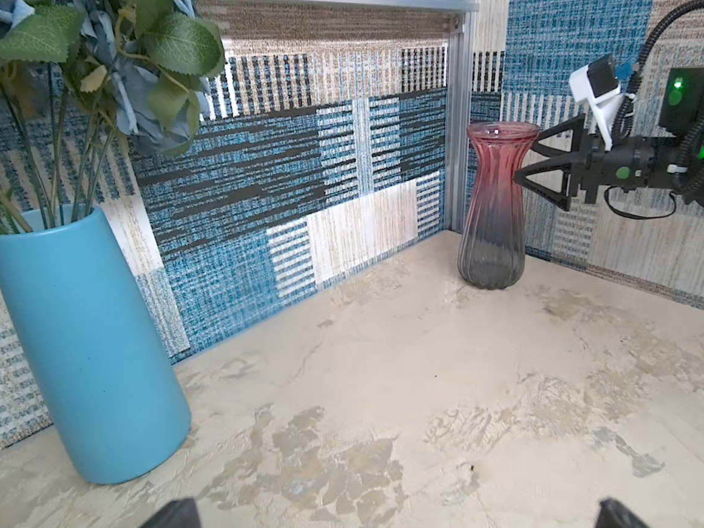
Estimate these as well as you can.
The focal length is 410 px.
Is it more than 25 centimeters from the camera to the spot at x=497, y=212?
yes
distance camera the spot at x=671, y=484
31.1 centimeters
What's the straight distance from the spot at x=67, y=526 over to the spot at x=497, y=212?
56.5 centimeters
Depth to the spot at x=67, y=526, please.
34.5 centimeters
Going by depth from the camera, is the spot at x=419, y=74 the nearer one relative to the spot at x=170, y=37?
no
How far does the camera sit from the spot at x=371, y=284?
66.1 centimeters
